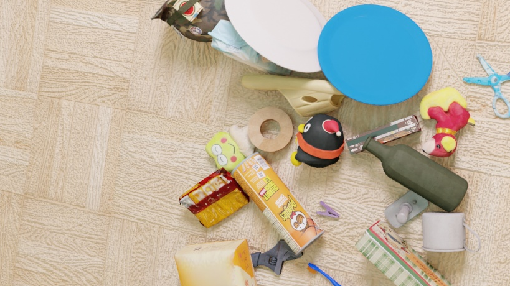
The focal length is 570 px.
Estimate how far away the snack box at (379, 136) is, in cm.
112.7
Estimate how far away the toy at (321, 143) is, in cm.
113.1
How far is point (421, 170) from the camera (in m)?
1.045
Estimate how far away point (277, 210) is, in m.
1.138
